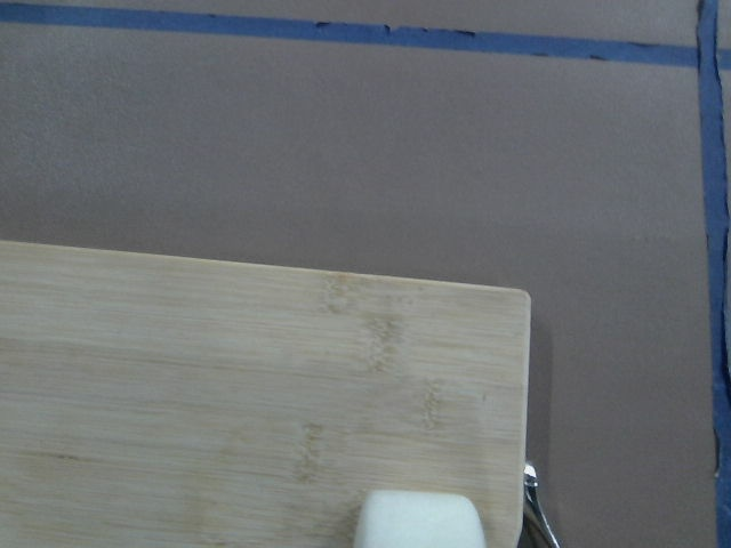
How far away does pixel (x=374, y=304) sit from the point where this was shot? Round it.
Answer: 19 cm.
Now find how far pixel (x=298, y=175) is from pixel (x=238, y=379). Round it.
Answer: 8 cm.
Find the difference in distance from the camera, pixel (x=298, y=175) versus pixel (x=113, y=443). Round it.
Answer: 4 cm.
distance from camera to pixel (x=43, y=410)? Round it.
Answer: 18 cm.
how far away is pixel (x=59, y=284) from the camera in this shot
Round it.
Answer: 19 cm.
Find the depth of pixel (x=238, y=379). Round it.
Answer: 18 cm.
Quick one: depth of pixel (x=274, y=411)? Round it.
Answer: 18 cm.
